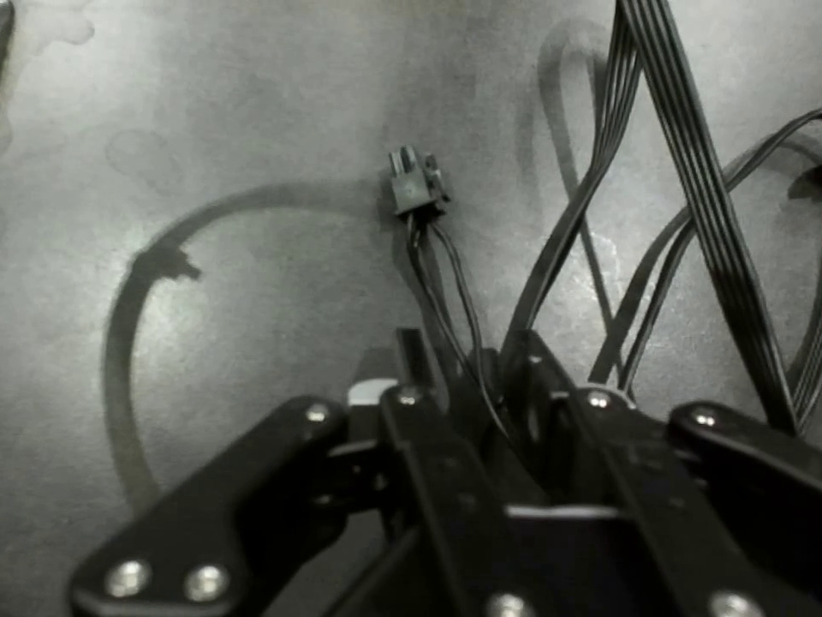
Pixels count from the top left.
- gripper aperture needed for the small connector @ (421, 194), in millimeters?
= 16
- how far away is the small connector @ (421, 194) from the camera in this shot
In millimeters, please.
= 190
